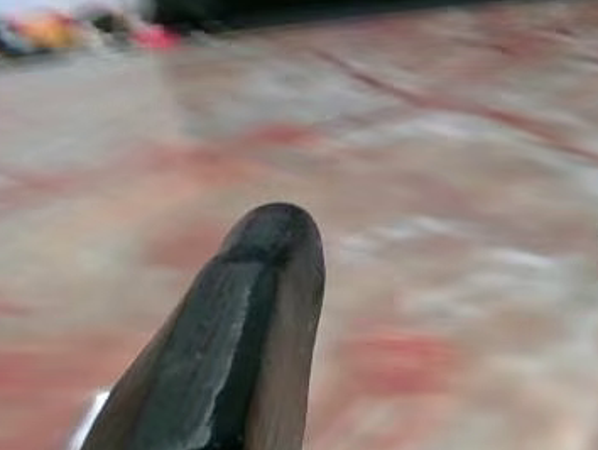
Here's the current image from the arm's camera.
how far away is pixel [335, 34] from pixel [70, 144]
Use cm. Digits only.
Answer: 37.9
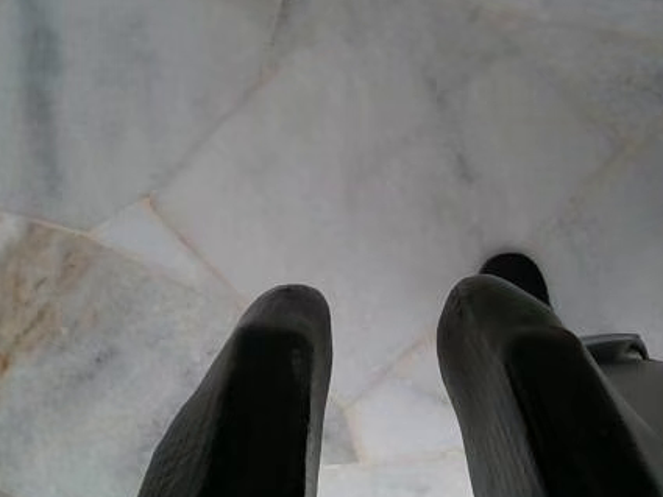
how far away is pixel [641, 10] from pixel [241, 203]
Use cm. Digits only.
Answer: 44.4
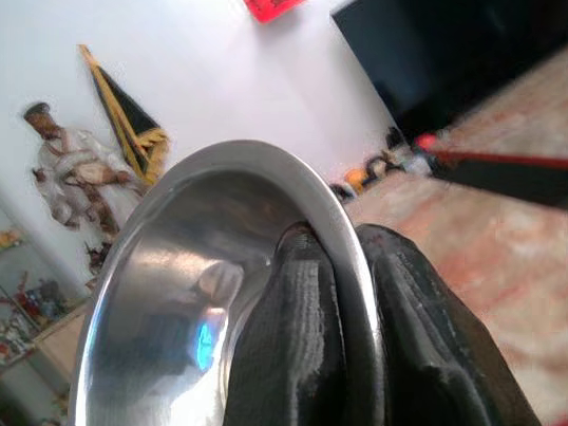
how far away is pixel [273, 226] from pixel [234, 375]
Use cm. Digits only.
Answer: 7.0
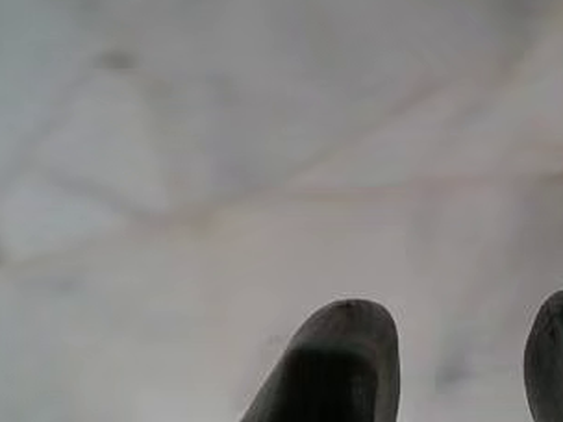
how far away is pixel [237, 2] from pixel [43, 317]
Use cm. Digits only.
Answer: 39.2
